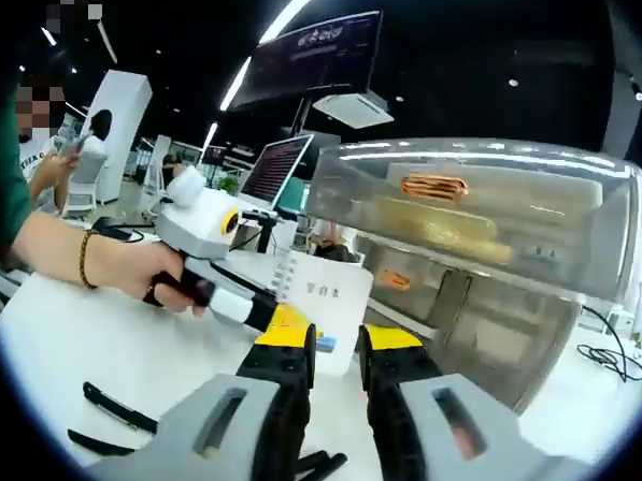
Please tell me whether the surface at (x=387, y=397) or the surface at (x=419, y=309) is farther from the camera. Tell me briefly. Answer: The surface at (x=419, y=309), I'd say.
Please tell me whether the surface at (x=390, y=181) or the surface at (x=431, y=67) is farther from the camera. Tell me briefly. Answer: The surface at (x=431, y=67), I'd say.
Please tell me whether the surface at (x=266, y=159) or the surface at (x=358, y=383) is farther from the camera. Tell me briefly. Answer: The surface at (x=266, y=159), I'd say.
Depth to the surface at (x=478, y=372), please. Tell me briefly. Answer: Depth: 12.6 cm.
